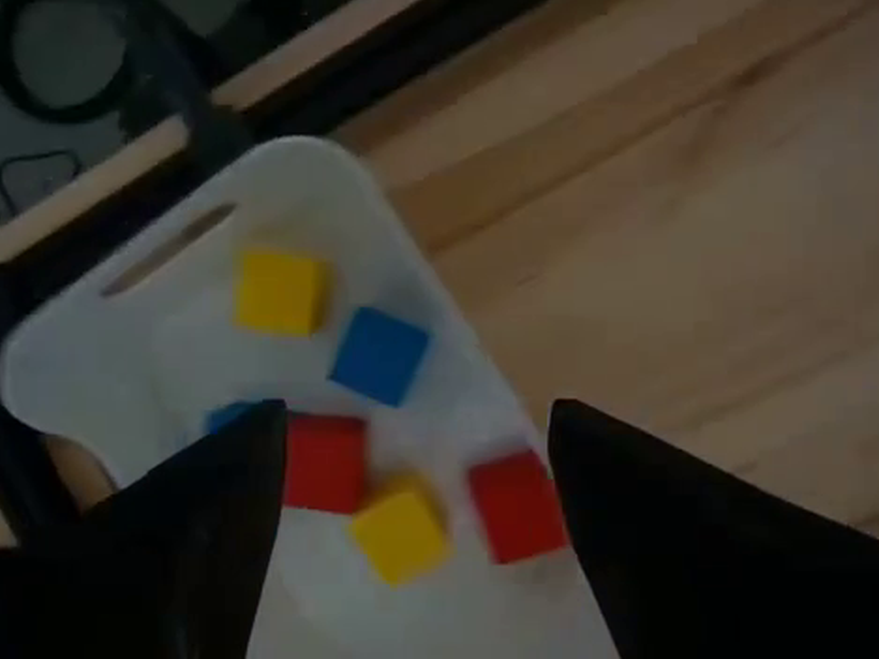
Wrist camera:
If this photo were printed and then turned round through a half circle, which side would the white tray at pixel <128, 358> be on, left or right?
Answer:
Right.
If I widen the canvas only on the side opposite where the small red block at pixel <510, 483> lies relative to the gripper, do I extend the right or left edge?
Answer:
Left.
